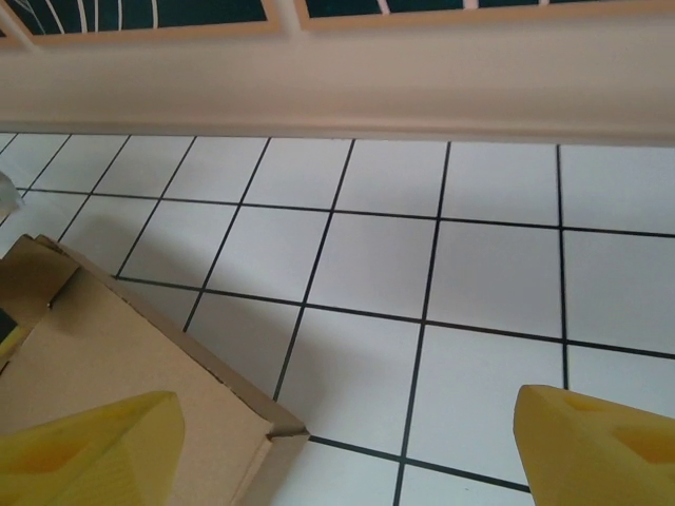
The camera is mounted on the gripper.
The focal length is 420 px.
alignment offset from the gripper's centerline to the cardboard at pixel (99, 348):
left by 189 millimeters, down by 136 millimeters
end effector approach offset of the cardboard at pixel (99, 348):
189 millimeters
